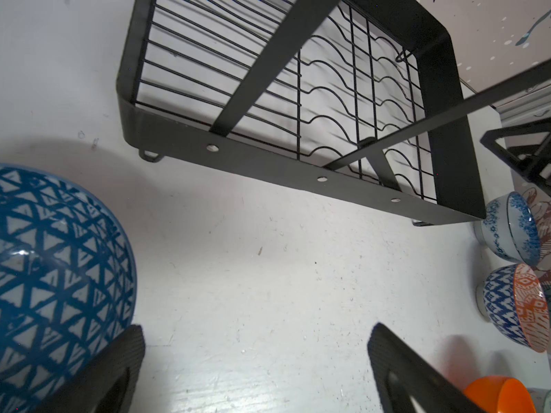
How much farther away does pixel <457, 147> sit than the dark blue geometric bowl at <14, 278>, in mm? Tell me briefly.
About 226mm further away.
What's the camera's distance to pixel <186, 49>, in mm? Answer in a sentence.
It's 214mm away.
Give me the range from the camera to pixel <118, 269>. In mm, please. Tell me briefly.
Roughly 126mm from the viewpoint.
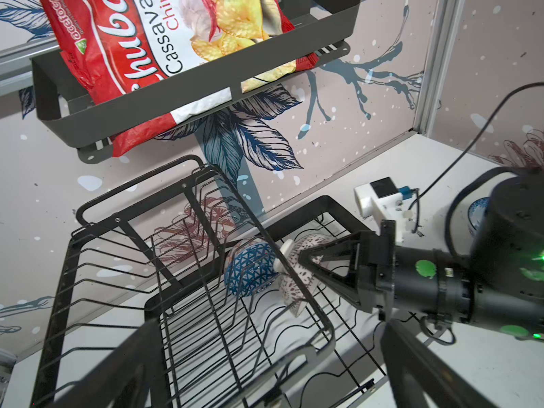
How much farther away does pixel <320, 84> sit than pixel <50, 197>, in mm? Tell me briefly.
About 140mm further away.
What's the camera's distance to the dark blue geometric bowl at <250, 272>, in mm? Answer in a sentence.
It's 404mm away.
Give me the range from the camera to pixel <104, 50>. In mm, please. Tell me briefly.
Roughly 248mm from the viewpoint.
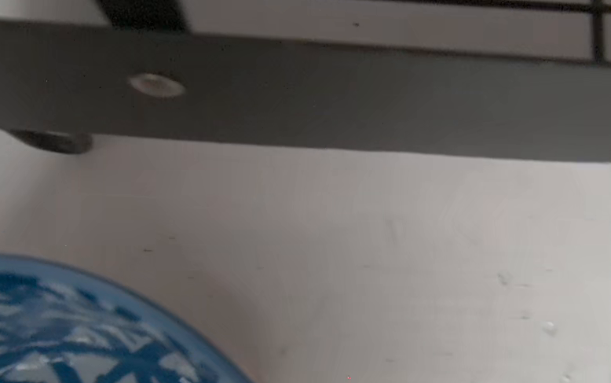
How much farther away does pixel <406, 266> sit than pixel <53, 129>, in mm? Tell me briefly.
About 21mm further away.
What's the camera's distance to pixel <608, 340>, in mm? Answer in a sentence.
It's 136mm away.
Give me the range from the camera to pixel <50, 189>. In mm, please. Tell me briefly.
Roughly 142mm from the viewpoint.
